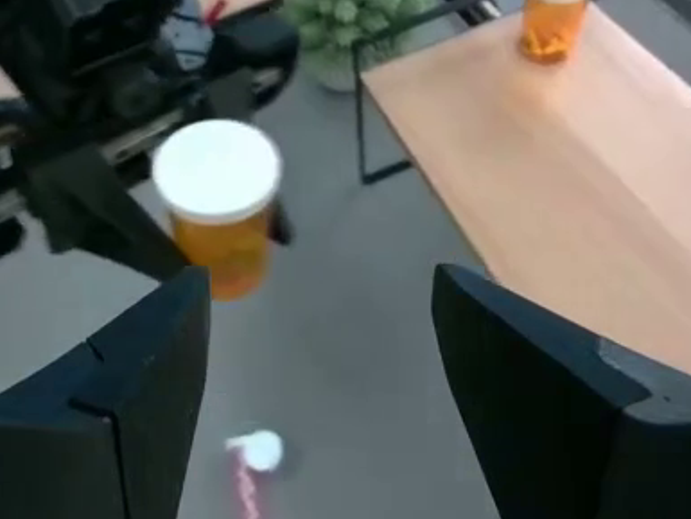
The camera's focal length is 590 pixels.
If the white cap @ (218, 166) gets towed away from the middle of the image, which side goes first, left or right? left
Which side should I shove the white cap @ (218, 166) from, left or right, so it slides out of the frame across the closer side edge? right
